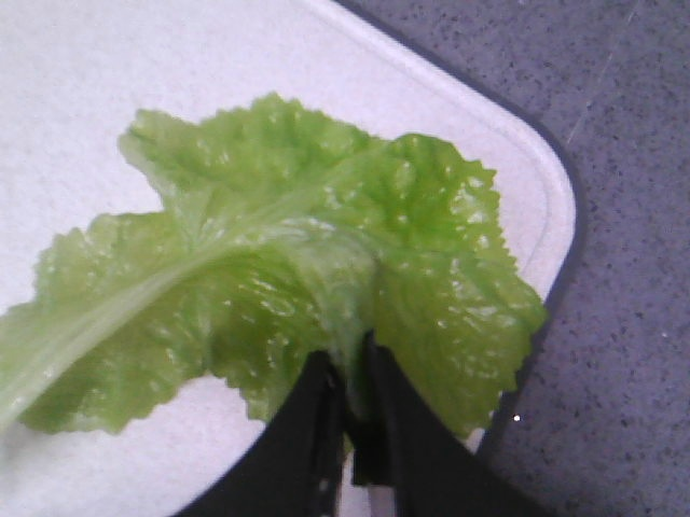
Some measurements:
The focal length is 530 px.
The depth at pixel (525, 389) is 18 centimetres.
The range from the camera to pixel (120, 430) is 14 centimetres.
Of pixel (32, 226) and pixel (341, 376), the one nearer the lens is pixel (341, 376).
Given pixel (525, 304) and pixel (479, 122), the farther one from the lens is pixel (479, 122).
